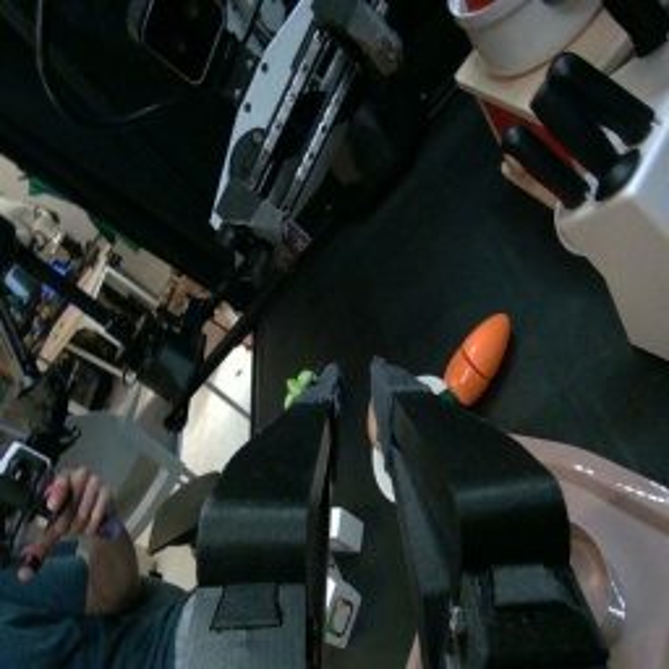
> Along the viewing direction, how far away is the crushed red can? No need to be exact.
I don't see any crushed red can in this image.
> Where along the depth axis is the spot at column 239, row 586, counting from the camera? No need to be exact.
roughly 7cm
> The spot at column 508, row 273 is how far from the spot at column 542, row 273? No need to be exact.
roughly 4cm
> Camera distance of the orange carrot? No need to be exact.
roughly 37cm
